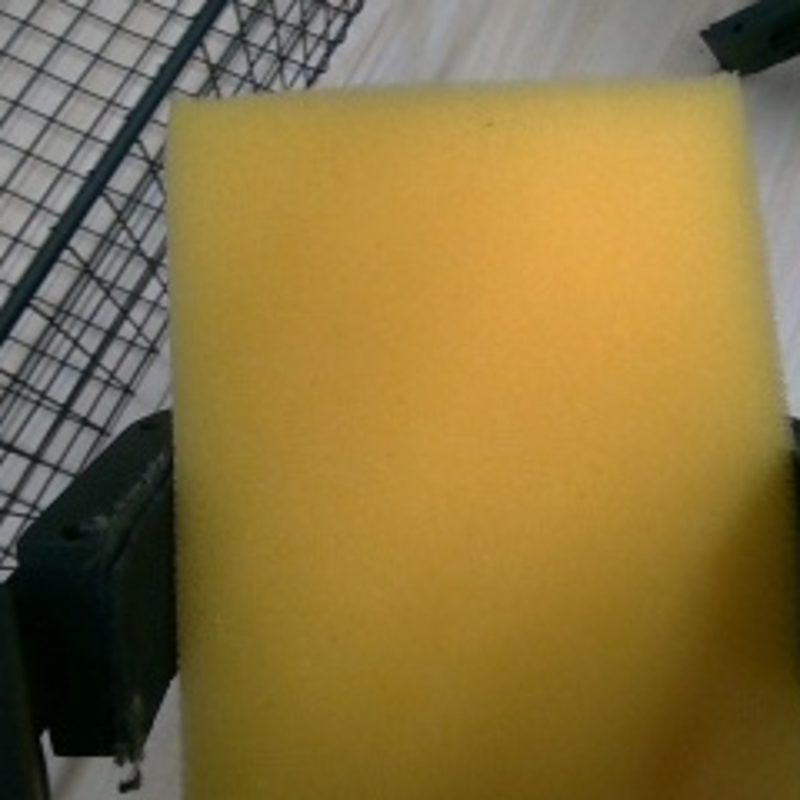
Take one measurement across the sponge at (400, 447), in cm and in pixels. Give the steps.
Physical size ≈ 6.9 cm
Edges: (174, 453), (787, 439)
Size in pixels = sqrt((787 - 174)^2 + (453 - 439)^2) = 613 px
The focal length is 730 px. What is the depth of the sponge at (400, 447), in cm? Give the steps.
Depth = focal length * physical size / size in pixels = 730 * 6.9 / 613 = 8.2 cm
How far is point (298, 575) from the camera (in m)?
0.08
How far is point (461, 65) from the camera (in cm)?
23.7
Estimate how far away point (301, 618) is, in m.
0.07
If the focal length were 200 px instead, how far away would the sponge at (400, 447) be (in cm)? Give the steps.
Depth = focal length * physical size / size in pixels = 200 * 6.9 / 613 = 2.3 cm
